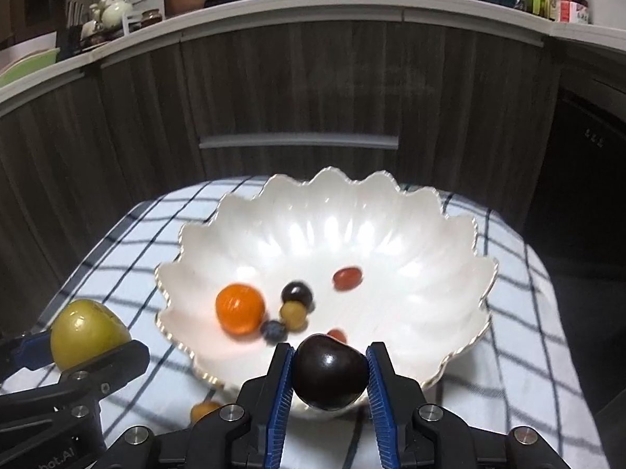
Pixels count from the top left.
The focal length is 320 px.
In the camera's frame, moving the dark plum near (329, 372) to where the yellow-green fruit near (86, 340) is takes 11.4 cm to the left, 0.0 cm up and 1.3 cm forward.
The way the yellow-green fruit near (86, 340) must go, vertically in the frame, to land at the bowl near (430, 238) is up.
In the image, the dark plum is, relative to the bowl near (430, 238), on the left.
